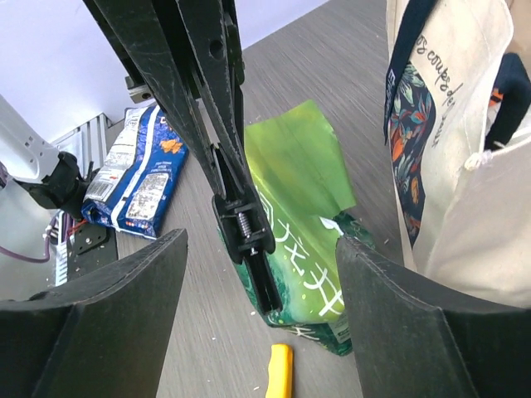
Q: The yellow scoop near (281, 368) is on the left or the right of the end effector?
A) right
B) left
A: A)
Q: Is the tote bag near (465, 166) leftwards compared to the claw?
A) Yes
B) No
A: B)
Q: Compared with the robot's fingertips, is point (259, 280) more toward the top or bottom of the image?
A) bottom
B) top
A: A)
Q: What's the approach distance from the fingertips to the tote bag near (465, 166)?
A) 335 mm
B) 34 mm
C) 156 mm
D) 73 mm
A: B)
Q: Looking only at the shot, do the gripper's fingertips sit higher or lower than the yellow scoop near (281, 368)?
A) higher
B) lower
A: A)
